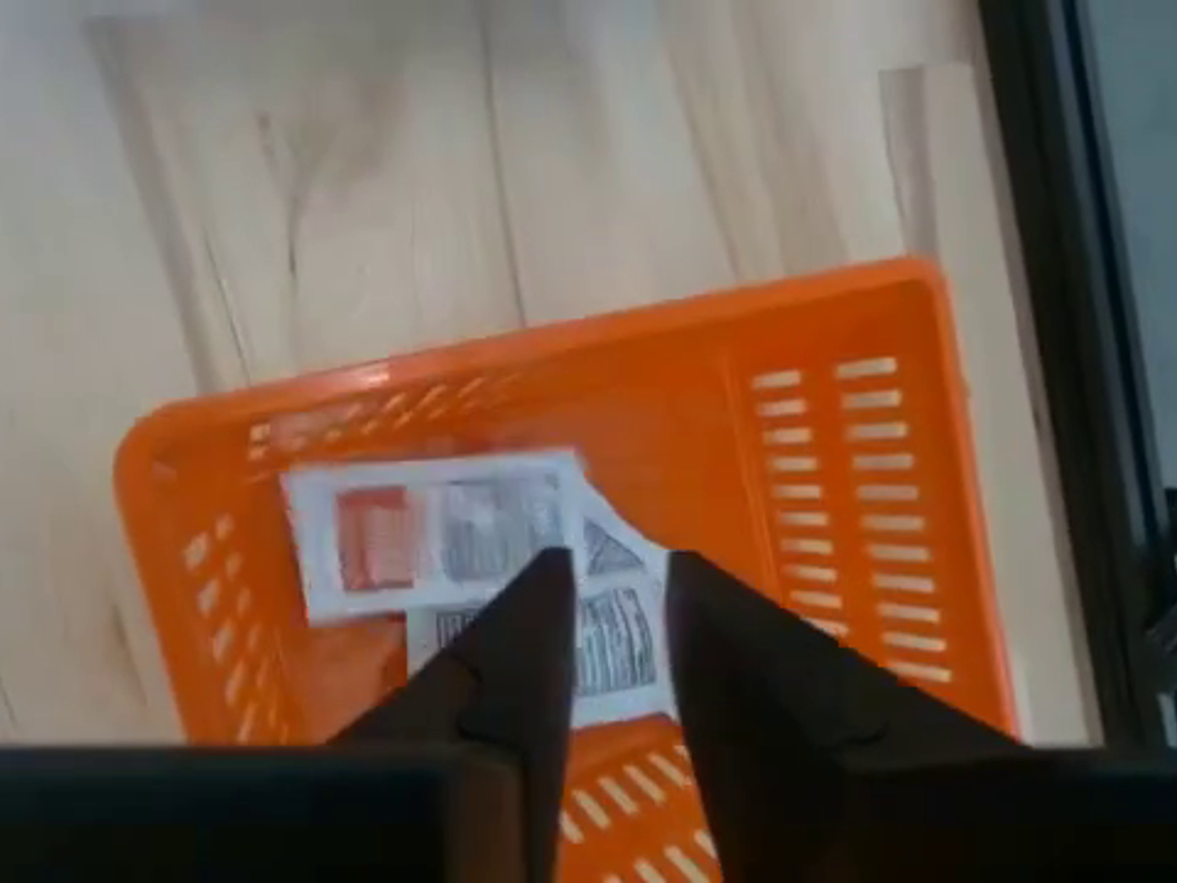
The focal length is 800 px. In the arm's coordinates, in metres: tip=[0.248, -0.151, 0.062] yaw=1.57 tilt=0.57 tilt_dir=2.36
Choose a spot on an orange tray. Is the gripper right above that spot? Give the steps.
Orange tray: at (839, 467)
Spot straight below the gripper: (466, 536)
Offset right in the image ≈ 0.092 m
Offset up in the image ≈ 0.015 m
Image right, in the arm's axes = (cos(yaw), sin(yaw)) = (cos(1.57), sin(1.57)) = (0.001, 1.000)
Image up, in the arm's axes = (-sin(yaw), cos(yaw)) = (-1.000, 0.001)
Move = offset right × image right + offset up × image up = 0.092 × (0.001, 1.000) + 0.015 × (-1.000, 0.001) = (-0.015, 0.092) m
Target = tip + move = (0.248, -0.151) + (-0.015, 0.092) = (0.233, -0.059) m
Distance to move = √((-0.015)² + 0.092²) = 0.093 m
Lined up (within 0.02 m)? 0.093 ≥ 0.02, so no
